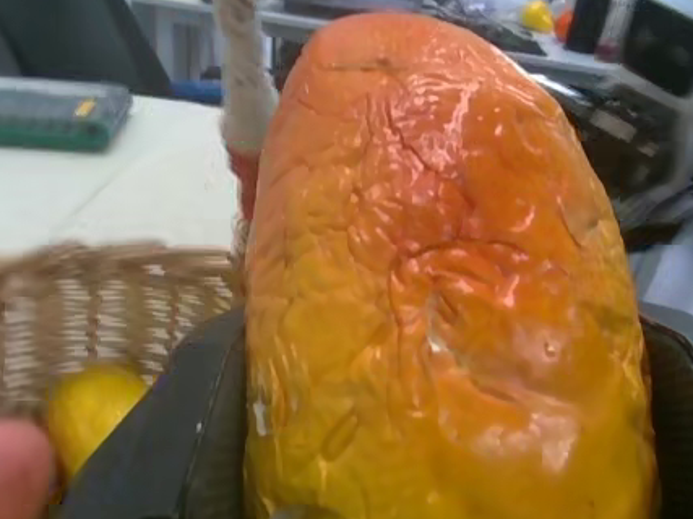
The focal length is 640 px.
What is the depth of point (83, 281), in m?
0.25
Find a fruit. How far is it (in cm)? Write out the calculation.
Position in the image: (94, 399)
Opposite edges: (55, 444), (121, 366)
Size in pixels = √((121 - 55)² + (444 - 366)²) = 102 px
Real size ≈ 3.8 cm
Depth = focal length · real size / size in pixels = 640 · 3.8 / 102 = 23.8 cm
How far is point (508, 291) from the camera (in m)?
0.07
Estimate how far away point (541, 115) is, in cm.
8.6
